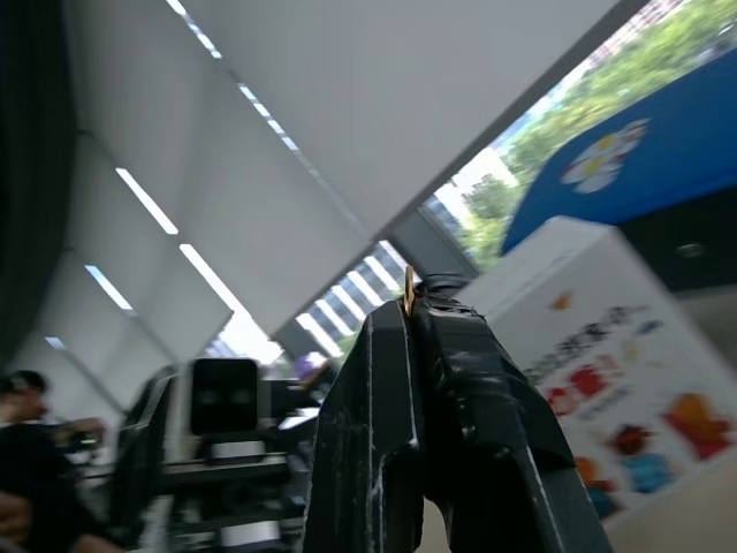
### What is the distance between the camera and pixel [229, 442]? Use a full sentence.
The photo places pixel [229, 442] at a depth of 214 mm.

### Estimate how far from the lens pixel [610, 497] is. Use a full sentence.
Relative to the camera, pixel [610, 497] sits at a depth of 236 mm.

### What's the distance between pixel [595, 243] and pixel [651, 305]? Tell me briefly.
Straight-line distance, pixel [595, 243] to pixel [651, 305]: 41 mm.

